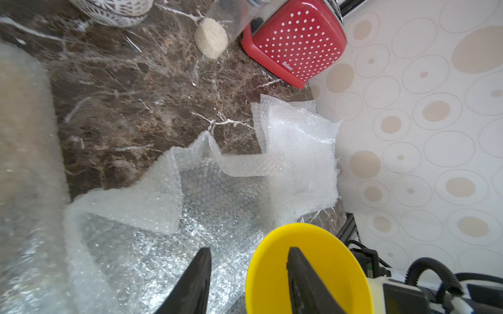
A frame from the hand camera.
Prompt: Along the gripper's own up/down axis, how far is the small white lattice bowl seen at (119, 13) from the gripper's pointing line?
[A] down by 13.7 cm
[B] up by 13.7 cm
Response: B

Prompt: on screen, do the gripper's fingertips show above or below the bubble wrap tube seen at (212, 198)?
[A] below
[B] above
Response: A

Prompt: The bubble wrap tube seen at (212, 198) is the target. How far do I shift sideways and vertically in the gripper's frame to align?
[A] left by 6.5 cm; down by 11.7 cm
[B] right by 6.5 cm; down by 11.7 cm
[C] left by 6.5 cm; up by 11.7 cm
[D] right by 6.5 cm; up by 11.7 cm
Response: A

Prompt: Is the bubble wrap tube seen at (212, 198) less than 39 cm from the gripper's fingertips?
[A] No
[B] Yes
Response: B

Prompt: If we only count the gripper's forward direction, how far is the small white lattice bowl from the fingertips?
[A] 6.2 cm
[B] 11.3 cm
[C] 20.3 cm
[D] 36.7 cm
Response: C

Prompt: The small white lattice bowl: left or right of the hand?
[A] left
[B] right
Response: A

